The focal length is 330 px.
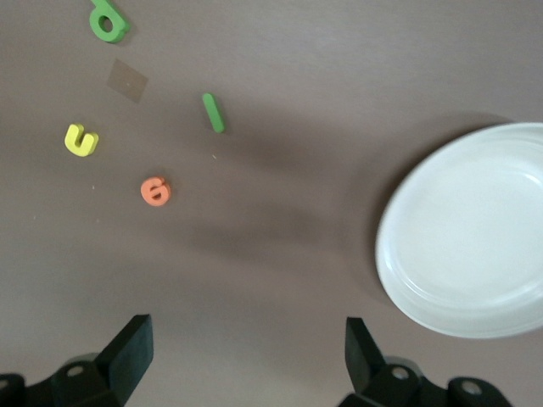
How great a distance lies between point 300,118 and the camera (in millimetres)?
271

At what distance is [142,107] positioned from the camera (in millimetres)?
276

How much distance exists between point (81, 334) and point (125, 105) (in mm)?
267

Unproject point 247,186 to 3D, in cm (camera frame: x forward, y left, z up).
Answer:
(29.5, 2.4, 1.7)

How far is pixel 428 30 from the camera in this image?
0.241m

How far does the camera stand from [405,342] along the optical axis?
1.121 feet

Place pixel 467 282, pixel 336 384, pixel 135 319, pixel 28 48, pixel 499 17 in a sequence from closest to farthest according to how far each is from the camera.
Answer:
pixel 135 319 → pixel 499 17 → pixel 28 48 → pixel 467 282 → pixel 336 384

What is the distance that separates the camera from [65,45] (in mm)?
263

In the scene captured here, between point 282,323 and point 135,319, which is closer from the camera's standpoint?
point 135,319

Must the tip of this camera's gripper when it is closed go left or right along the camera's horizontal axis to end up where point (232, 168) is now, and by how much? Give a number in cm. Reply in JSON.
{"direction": "left", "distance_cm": 2.6}

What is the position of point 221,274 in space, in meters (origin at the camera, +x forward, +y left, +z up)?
(0.329, 0.052, -0.070)

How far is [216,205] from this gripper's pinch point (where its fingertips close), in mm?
157

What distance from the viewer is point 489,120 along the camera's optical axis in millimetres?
260

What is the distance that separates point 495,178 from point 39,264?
445mm

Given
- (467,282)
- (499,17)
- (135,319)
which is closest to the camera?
(135,319)

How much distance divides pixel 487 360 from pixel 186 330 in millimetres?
322

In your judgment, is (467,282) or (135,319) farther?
(467,282)

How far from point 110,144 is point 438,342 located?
1.234ft

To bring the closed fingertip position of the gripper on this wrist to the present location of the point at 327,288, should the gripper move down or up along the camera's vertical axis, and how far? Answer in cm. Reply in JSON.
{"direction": "down", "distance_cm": 2.4}

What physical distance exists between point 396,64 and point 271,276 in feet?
0.712

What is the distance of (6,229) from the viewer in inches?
12.91

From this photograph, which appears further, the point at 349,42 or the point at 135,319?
the point at 349,42

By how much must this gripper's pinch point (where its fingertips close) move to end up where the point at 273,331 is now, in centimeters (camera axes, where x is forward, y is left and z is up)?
(18.5, -1.1, -7.5)

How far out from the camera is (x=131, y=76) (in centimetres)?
26.8

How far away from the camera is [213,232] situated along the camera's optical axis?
0.314 meters

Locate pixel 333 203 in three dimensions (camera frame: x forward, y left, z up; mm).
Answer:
(295, -54, 1)

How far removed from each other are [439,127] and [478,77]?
1.76 inches
